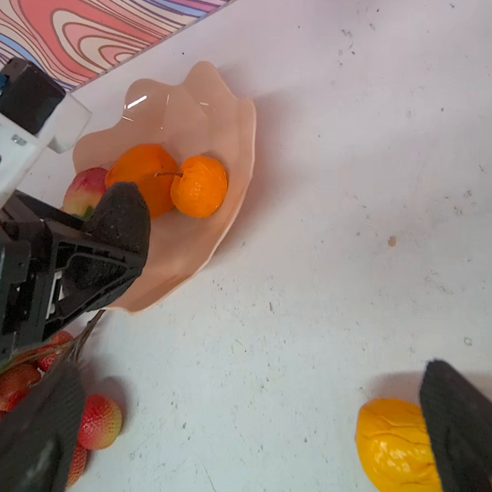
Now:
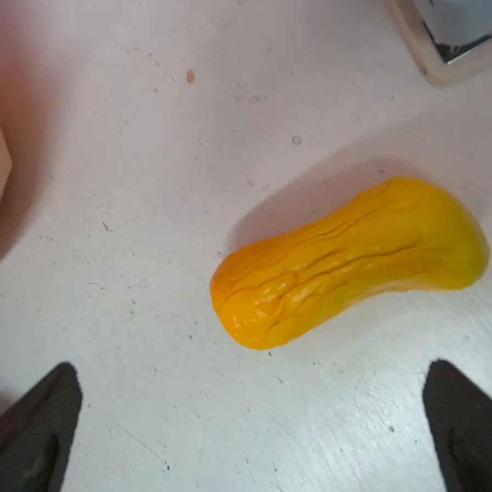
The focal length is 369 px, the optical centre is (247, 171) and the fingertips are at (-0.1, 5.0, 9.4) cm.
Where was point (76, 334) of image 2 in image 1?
[206, 373]
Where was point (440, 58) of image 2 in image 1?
out of view
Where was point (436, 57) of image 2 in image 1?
out of view
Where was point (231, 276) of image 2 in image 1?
[389, 419]
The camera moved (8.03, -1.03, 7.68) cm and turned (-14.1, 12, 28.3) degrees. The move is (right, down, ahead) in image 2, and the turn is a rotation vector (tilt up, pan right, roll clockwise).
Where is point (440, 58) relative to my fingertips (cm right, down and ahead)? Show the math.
In image 1: out of view, so can't triangulate
Depth ~ 16.0 cm
Right of the camera ~ 8.4 cm
Down from the camera ~ -4.6 cm
Offset = (right, down, depth) - fingertips = (8.4, -4.6, 16.0) - (-0.1, 5.0, 9.4) = (8.5, -9.6, 6.6) cm
Is that point where the fingertips would close? no
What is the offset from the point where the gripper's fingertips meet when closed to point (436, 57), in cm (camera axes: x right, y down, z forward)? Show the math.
In image 1: out of view, so can't triangulate
Depth ~ 16.0 cm
Right of the camera ~ 8.2 cm
Down from the camera ~ -4.6 cm
Offset = (right, down, depth) - fingertips = (8.2, -4.6, 16.0) - (-0.1, 5.0, 9.4) = (8.3, -9.6, 6.6) cm
Is that point where the fingertips would close? no
